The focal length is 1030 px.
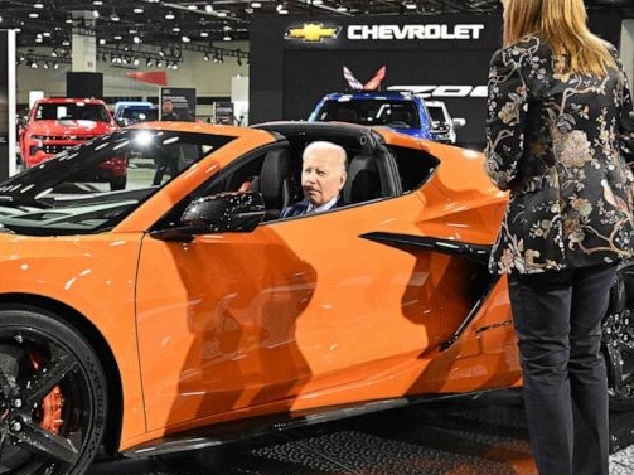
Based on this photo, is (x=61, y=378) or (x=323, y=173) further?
(x=323, y=173)

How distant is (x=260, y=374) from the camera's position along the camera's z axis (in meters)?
3.27

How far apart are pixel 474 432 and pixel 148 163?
65.1 inches

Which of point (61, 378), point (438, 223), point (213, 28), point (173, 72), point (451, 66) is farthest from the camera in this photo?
point (173, 72)

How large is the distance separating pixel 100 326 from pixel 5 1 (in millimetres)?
31601

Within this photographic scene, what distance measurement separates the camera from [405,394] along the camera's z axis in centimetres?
369

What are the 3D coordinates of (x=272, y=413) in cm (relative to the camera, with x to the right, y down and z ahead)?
(-14, 58, 335)

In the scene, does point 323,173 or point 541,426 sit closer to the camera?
point 541,426

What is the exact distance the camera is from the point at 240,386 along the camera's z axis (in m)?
3.24

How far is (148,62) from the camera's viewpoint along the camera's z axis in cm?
5303

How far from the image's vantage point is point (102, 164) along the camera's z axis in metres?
3.74

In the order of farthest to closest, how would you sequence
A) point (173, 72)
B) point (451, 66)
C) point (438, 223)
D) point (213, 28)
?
point (173, 72), point (213, 28), point (451, 66), point (438, 223)

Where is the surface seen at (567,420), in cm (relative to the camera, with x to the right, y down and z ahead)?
(70, 51, 294)

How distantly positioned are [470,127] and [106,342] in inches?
624

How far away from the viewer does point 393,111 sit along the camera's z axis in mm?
13140

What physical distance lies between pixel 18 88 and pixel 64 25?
1565 cm

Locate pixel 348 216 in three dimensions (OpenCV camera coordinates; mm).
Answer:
(106, -73, 3551)

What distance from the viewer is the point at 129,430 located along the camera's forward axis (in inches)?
119

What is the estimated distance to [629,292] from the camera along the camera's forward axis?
4.28m

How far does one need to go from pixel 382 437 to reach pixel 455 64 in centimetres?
1502

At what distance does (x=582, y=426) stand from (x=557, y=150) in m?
0.81

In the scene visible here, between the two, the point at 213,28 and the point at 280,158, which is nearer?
the point at 280,158

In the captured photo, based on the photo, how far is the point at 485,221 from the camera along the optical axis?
3813mm
